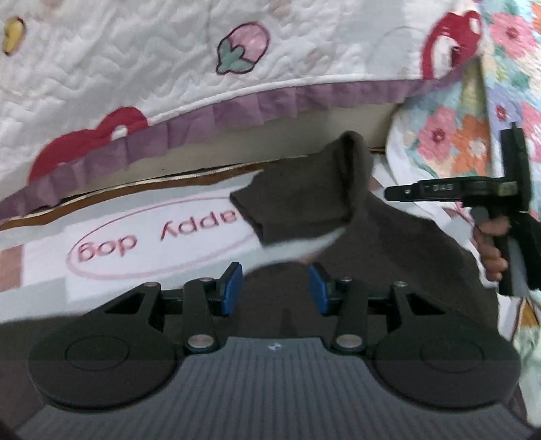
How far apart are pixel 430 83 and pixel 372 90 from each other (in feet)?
0.51

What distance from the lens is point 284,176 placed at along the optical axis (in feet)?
1.21

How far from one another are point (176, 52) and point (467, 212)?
25.36 inches

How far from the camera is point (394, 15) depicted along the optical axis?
283 mm

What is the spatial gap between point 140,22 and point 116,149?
154mm

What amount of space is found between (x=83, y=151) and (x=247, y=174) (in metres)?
0.24

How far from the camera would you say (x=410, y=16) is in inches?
11.41

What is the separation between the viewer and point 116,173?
0.960 feet

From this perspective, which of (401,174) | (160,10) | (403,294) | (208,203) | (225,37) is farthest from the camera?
(401,174)

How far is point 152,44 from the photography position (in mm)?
201

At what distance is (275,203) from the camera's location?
331 mm

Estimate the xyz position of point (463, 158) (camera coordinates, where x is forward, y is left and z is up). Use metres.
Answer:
(0.534, -0.508, 0.142)

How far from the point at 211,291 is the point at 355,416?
0.08 meters

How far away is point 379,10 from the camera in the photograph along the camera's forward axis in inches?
10.72

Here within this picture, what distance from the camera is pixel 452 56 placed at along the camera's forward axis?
1.134ft

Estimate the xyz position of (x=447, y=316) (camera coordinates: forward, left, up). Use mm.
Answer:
(63, -56, -34)

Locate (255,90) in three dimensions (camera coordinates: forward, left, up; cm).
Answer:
(29.8, 2.3, 15.4)

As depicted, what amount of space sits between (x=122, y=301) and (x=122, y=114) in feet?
0.80

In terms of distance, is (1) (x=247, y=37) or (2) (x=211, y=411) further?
(1) (x=247, y=37)

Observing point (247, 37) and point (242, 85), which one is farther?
point (242, 85)

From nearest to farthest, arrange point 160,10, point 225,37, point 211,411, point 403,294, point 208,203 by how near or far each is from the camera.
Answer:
1. point 211,411
2. point 403,294
3. point 160,10
4. point 225,37
5. point 208,203

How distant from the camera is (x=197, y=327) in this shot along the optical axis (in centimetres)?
6.8

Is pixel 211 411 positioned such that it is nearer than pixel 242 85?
Yes
